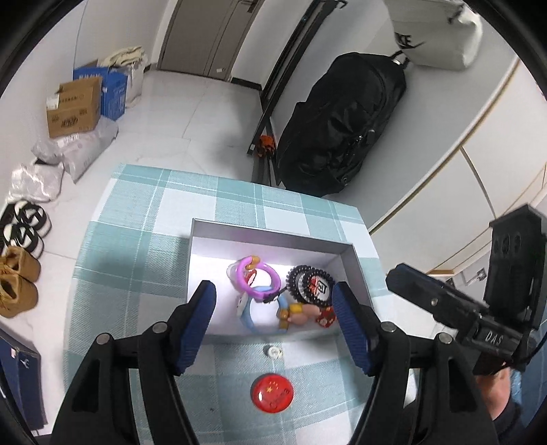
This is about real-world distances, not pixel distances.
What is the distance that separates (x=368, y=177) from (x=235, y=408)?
1.781 feet

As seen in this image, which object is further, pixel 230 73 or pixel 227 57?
pixel 230 73

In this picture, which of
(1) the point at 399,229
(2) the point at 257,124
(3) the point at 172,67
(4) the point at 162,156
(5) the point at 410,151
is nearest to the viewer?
(5) the point at 410,151

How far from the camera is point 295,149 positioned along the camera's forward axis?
1.720ft

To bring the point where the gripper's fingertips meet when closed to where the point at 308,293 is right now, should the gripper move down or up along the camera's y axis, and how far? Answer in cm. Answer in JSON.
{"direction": "down", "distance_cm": 3.2}

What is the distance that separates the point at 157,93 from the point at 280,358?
1.822 meters

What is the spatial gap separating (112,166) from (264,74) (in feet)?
6.332

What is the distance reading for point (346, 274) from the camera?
0.782ft

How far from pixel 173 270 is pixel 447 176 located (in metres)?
0.542

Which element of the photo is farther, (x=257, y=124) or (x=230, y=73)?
(x=230, y=73)

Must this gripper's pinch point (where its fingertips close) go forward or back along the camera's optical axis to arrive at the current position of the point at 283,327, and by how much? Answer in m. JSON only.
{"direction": "forward", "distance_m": 0.075}

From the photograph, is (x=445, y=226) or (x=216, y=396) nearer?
(x=216, y=396)

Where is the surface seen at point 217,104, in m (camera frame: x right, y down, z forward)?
(-0.433, -1.017, 1.395)

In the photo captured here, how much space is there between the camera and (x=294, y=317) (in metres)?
0.207

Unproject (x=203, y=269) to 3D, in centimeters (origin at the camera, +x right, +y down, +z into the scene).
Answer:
(-7.4, 3.8, 21.3)

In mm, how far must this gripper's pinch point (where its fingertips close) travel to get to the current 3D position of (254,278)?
93

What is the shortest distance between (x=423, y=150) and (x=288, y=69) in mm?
707

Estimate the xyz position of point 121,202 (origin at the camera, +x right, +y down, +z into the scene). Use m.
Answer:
(-0.186, -0.038, 0.210)

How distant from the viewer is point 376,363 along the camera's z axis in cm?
5.8

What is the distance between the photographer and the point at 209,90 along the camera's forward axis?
1.516 m

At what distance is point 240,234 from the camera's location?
19.8 centimetres

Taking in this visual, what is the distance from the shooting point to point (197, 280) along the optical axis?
20.3cm

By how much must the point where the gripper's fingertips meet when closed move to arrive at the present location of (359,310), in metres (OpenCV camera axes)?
(0.039, 0.000, -0.047)

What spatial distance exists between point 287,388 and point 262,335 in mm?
79

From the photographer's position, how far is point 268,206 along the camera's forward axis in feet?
1.027

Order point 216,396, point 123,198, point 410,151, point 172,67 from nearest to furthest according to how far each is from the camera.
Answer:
point 216,396 → point 123,198 → point 410,151 → point 172,67

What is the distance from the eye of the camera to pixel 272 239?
21.1 cm
